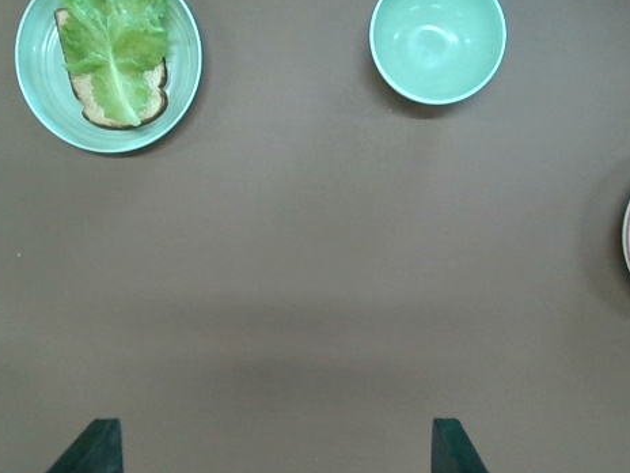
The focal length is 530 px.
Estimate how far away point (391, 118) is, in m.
0.574
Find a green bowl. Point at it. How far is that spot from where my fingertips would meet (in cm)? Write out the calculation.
Where the fingertips would meet: at (278, 430), depth ≈ 16.4 cm
Green bowl: at (437, 25), depth ≈ 55.1 cm
Ahead = object depth − fingertip depth = 55.1 − 16.4 = 38.7 cm
Right of the fingertips ≈ 14.4 cm
Down from the fingertips ≈ -27.9 cm
Total distance = √(ahead² + right² + down²) = √(38.7² + 14.4² + (-27.9)²) = 49.8 cm
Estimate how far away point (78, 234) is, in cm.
59.1
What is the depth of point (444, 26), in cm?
55.1
